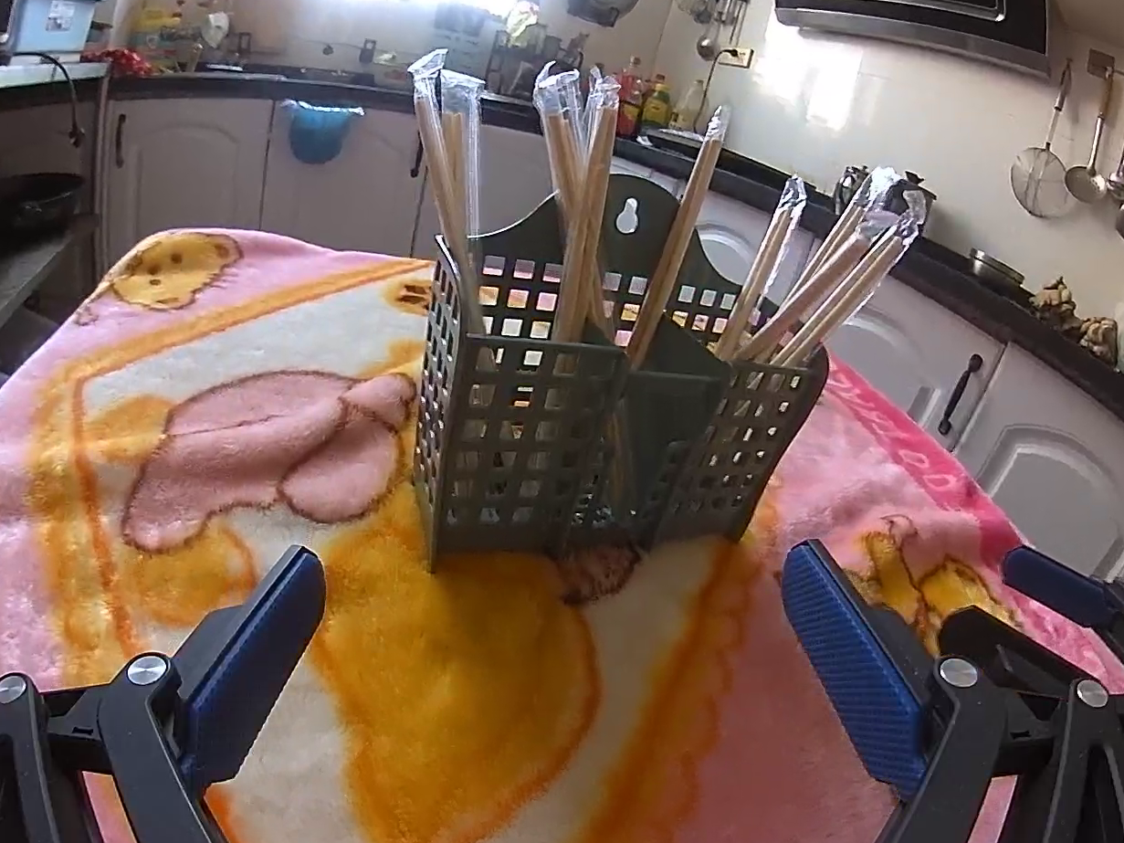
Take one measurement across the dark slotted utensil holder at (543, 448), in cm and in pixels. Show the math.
Real size ≈ 15.2 cm
Opposite edges: (602, 227), (632, 542)
Apparent size = √((632 - 602)² + (542 - 227)²) = 316 px
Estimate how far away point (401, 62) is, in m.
1.44
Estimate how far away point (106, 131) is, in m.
0.87
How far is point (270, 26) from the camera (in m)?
1.31
